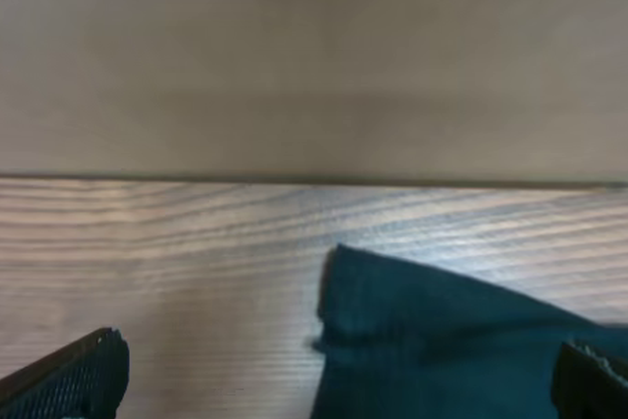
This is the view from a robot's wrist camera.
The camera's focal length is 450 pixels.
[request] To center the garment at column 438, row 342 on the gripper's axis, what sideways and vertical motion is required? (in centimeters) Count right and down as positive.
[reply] [5.0, 9.7]
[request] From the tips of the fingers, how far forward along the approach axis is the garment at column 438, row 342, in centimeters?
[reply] 10.3
